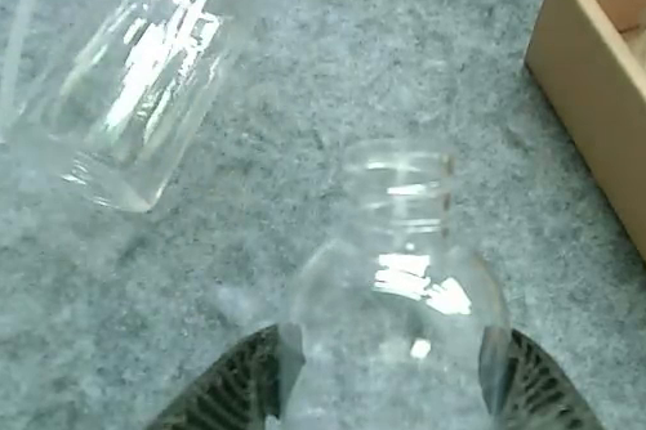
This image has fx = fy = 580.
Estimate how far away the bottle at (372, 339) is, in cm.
11.0
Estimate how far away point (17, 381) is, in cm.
15.6
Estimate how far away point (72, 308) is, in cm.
16.4
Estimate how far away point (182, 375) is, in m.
0.158
